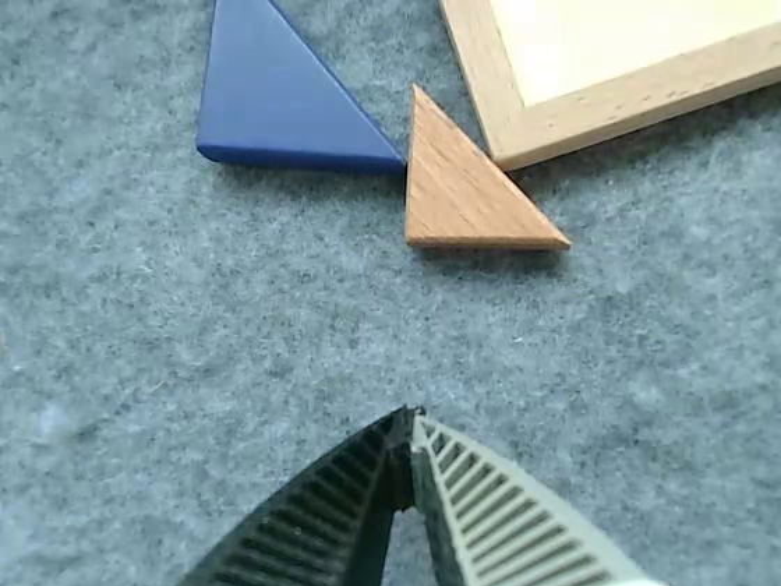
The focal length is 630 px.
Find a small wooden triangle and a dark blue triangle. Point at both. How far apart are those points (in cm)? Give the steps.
Small wooden triangle: pixel (463, 203), depth: about 13.0 cm
Dark blue triangle: pixel (276, 110), depth: about 13.7 cm
Offset in the image plane: about 4.5 cm
Depth offset = 13.7 - 13.0 = 0.7 cm
Straight-line distance = sqrt(offset in the image plane^2 + depth offset^2) = sqrt(4.5^2 + 0.7^2) = 4.6 cm
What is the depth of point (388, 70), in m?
0.144
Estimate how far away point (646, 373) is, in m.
0.130
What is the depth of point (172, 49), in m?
0.152
